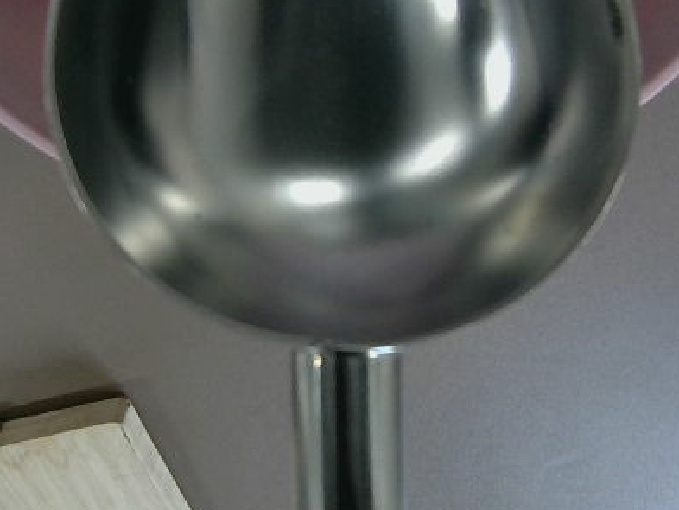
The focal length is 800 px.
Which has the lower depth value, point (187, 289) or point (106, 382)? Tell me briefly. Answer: Of point (187, 289) and point (106, 382), the one in front from the camera's view is point (187, 289).
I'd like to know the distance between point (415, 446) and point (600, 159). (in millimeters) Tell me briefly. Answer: The Euclidean distance from point (415, 446) to point (600, 159) measures 269 millimetres.
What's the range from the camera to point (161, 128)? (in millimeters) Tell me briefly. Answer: The distance from the camera to point (161, 128) is 105 millimetres.
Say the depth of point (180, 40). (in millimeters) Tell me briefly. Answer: In camera coordinates, point (180, 40) has a depth of 101 millimetres.
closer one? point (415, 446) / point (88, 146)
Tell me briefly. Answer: Between point (415, 446) and point (88, 146), the lens is nearest to point (88, 146).
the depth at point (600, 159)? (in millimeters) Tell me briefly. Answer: Along the camera's viewing axis, point (600, 159) is 117 millimetres out.
